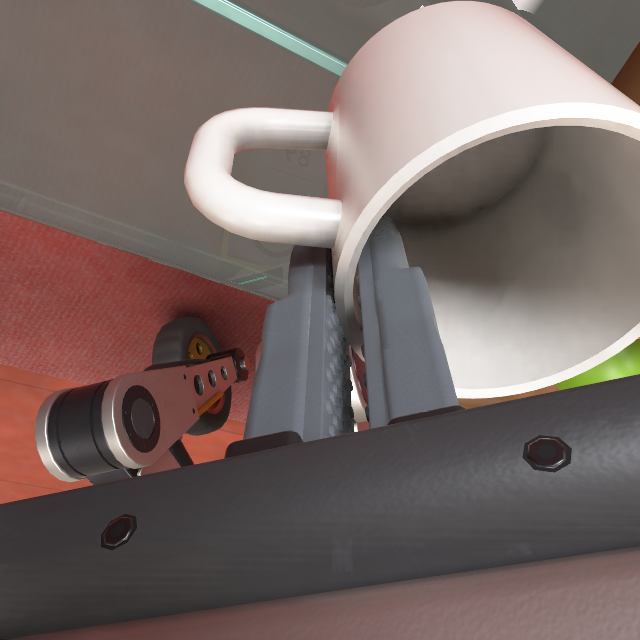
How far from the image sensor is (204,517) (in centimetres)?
6.4

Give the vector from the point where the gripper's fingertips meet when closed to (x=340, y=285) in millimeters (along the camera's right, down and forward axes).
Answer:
(-4, 9, -33)

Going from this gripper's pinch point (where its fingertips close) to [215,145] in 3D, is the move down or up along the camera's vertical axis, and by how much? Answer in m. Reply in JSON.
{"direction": "up", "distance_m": 0.025}

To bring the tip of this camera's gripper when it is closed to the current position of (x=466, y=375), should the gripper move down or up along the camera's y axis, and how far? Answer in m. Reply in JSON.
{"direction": "down", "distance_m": 0.032}

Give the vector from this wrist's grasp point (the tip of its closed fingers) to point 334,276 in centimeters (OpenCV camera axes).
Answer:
(-0.5, 0.7, -3.1)

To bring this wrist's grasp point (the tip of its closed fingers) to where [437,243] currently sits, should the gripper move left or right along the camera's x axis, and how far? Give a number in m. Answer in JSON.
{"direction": "right", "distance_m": 0.033}

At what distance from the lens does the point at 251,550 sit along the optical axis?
0.059 metres

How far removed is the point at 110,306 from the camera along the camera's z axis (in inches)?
37.94

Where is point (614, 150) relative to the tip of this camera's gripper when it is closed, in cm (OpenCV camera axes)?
(6.5, -2.5, -1.5)

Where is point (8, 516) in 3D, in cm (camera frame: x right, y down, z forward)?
(-4.3, 2.7, 7.5)

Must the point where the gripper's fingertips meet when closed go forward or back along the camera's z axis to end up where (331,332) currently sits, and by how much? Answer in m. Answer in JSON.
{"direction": "back", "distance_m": 0.035}

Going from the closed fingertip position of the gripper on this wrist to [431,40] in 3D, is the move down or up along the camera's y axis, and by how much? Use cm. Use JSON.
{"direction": "up", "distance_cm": 5.0}

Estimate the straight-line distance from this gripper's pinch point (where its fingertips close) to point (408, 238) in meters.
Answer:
0.048

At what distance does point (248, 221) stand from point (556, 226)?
0.329 ft

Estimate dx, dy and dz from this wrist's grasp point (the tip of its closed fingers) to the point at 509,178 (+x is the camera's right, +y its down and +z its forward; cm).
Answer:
(5.7, -3.2, 3.7)

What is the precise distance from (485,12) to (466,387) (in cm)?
9.8

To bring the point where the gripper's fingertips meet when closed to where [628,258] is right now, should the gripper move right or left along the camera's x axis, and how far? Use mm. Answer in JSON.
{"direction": "right", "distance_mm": 69}

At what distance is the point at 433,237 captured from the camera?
194mm

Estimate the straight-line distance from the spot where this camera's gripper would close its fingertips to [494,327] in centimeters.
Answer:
4.8

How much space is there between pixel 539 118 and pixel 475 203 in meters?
0.102
